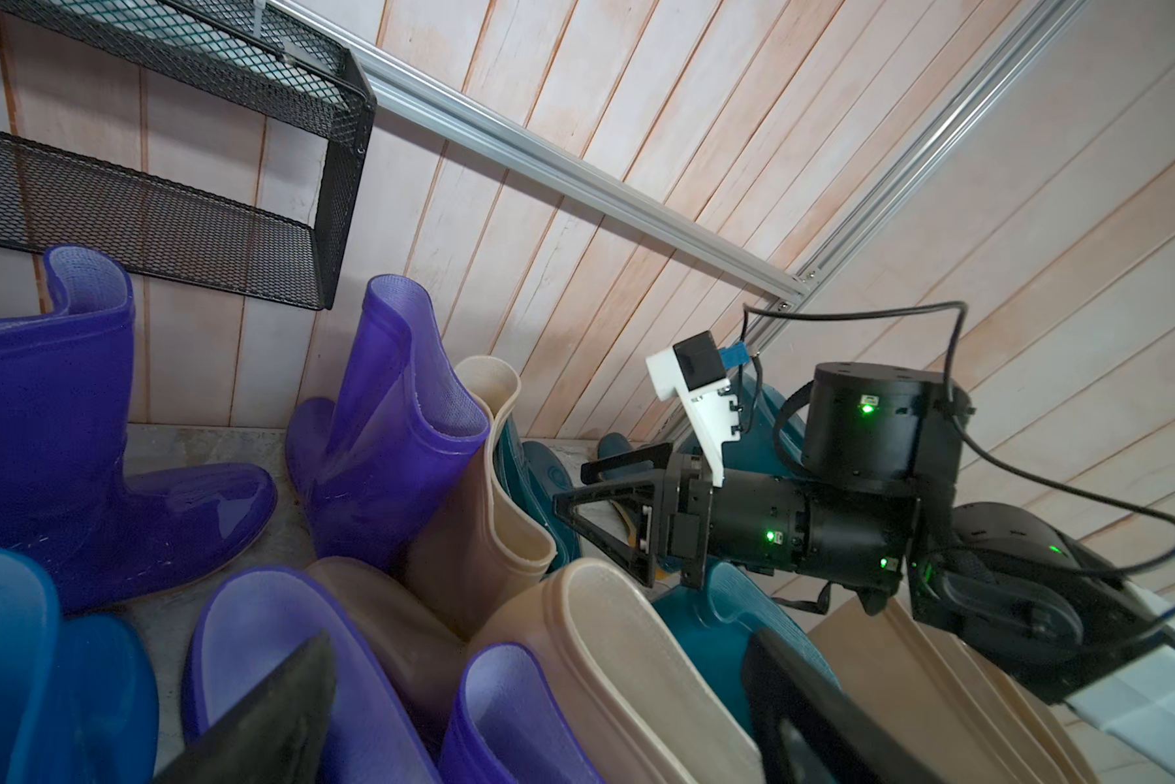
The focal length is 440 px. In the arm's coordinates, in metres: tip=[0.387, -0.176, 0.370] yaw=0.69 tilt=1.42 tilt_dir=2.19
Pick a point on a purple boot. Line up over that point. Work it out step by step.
Purple boot: at (25, 382)
Going straight down, the gripper lands at: (422, 770)
Offset right in the picture ≈ -0.198 m
Offset up in the picture ≈ 0.115 m
Picture right, in the arm's axes = (cos(yaw), sin(yaw)) = (cos(0.69), sin(0.69)) = (0.771, 0.637)
Picture up, in the arm's axes = (-sin(yaw), cos(yaw)) = (-0.637, 0.771)
Move = offset right × picture right + offset up × picture up = -0.198 × (0.771, 0.637) + 0.115 × (-0.637, 0.771) = (-0.226, -0.037) m
Goal = tip + move = (0.387, -0.176) + (-0.226, -0.037) = (0.161, -0.213) m
Length of the move = √((-0.226)² + (-0.037)²) = 0.229 m
Lined up before the move (within 0.02 m)? 0.229 ≥ 0.02, so no
